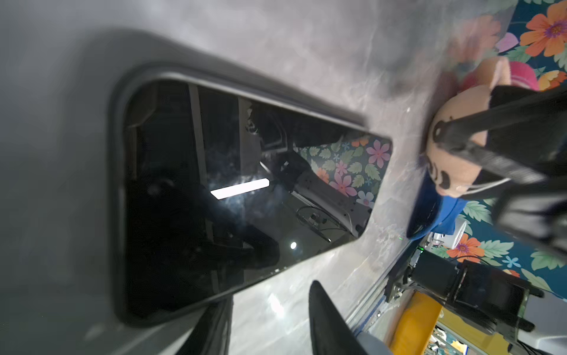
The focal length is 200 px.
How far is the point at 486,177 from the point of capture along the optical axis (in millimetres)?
191

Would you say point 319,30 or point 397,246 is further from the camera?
point 397,246

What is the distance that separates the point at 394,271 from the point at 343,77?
1.164 feet

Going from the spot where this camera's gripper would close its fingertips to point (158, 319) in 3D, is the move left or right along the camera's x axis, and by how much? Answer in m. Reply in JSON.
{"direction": "left", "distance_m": 0.043}

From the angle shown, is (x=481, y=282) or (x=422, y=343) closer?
(x=481, y=282)

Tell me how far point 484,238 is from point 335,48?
76.4 cm

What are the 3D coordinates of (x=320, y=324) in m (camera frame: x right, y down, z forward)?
(0.019, 0.053, 0.078)

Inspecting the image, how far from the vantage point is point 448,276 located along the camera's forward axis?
35.2 cm

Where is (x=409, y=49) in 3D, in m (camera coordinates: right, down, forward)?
(0.102, -0.090, 0.145)

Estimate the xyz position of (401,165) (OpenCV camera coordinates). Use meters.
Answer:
(0.142, -0.014, 0.217)

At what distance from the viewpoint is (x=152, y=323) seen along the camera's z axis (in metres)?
0.075

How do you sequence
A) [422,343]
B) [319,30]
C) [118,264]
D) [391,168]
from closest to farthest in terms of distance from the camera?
[118,264], [319,30], [391,168], [422,343]

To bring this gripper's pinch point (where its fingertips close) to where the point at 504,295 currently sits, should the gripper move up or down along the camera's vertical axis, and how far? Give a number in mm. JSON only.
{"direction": "down", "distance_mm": 111}

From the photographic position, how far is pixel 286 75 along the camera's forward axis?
3.13 inches

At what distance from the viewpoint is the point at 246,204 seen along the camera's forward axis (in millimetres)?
85

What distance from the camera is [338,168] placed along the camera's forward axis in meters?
0.120

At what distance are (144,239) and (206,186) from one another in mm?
25

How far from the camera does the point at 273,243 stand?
0.104 metres

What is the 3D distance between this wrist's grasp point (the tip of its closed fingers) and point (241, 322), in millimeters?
37

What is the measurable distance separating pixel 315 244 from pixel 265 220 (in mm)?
54

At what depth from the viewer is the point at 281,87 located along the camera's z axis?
0.080 meters

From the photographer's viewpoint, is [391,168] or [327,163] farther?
[391,168]

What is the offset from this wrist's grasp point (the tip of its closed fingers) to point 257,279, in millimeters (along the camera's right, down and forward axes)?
(-7, -1, 11)

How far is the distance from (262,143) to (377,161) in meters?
0.110

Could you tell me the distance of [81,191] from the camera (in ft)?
0.171

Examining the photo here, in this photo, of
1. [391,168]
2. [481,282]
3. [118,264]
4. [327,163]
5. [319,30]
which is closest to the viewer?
[118,264]

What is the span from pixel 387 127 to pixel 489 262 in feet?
2.328
